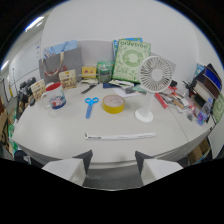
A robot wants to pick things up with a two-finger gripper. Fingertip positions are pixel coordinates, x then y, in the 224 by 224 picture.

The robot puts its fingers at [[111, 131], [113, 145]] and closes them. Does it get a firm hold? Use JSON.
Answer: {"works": true}

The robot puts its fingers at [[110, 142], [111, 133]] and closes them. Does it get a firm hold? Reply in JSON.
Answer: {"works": true}

